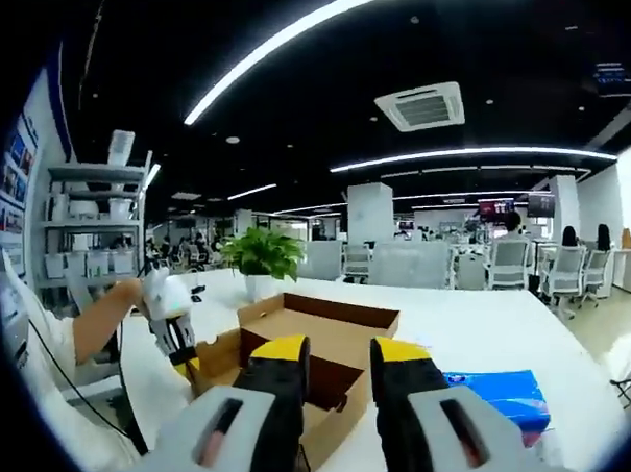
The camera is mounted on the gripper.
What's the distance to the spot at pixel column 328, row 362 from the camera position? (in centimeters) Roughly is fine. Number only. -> 30
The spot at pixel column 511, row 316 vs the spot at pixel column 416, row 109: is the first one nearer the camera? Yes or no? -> yes
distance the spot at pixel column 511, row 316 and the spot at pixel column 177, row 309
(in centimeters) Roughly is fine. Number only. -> 90
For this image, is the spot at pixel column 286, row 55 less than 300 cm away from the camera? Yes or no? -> yes
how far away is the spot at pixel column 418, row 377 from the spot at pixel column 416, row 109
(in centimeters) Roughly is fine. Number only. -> 273
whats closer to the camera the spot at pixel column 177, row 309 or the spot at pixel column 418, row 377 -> spot at pixel column 418, row 377
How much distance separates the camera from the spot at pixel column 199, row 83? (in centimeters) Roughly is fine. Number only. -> 172
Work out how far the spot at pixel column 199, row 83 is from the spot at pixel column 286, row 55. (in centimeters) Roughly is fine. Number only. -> 100
